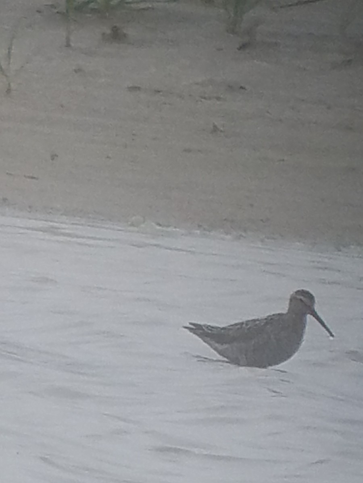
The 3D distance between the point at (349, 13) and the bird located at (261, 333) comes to 0.54 m.
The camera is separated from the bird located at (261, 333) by 2.08 m.
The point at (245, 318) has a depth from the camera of 2.08 m.
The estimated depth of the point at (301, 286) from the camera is 2.07 m.
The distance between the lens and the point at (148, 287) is 2.10 m.
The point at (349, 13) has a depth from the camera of 2.08 m.
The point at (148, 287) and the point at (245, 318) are 0.17 m apart.
